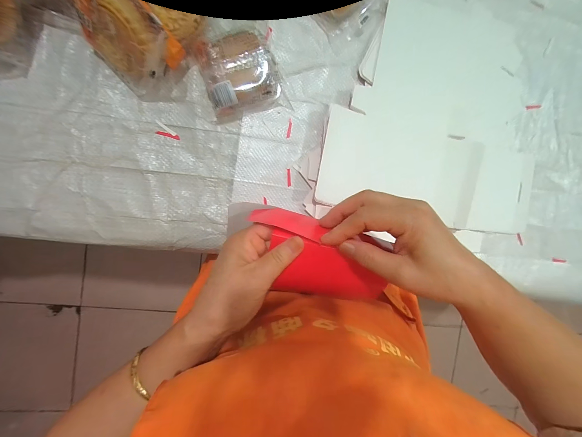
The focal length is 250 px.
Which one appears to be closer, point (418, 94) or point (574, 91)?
point (418, 94)

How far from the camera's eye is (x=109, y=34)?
0.244 m

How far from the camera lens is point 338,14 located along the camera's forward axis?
32.7 cm

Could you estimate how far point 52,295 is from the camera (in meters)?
0.921

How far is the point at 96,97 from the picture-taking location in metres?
0.287

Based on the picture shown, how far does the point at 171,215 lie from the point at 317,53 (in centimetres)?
29.0

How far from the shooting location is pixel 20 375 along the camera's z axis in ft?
3.150

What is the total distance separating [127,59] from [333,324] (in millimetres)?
349

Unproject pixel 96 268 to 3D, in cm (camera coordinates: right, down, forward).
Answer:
(-75.8, 19.4, 95.4)

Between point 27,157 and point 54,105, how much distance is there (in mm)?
69

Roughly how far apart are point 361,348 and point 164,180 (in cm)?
29.0

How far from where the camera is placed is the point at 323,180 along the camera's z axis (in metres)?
0.322

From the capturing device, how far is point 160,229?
316mm

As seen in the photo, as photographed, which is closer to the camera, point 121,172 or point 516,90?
point 121,172

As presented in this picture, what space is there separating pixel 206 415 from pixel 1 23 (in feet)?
1.299

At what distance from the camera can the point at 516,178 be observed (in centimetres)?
39.0

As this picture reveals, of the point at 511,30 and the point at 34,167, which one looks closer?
the point at 34,167

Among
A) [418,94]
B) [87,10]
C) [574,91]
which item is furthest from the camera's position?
[574,91]

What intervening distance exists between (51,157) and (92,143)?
49 mm

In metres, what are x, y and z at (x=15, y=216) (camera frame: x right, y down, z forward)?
(-0.326, -0.003, 0.290)

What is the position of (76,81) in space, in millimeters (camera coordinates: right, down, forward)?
(-249, -159, 285)

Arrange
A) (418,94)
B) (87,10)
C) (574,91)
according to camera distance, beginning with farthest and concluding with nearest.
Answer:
(574,91)
(418,94)
(87,10)

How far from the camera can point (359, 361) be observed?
17.5 centimetres
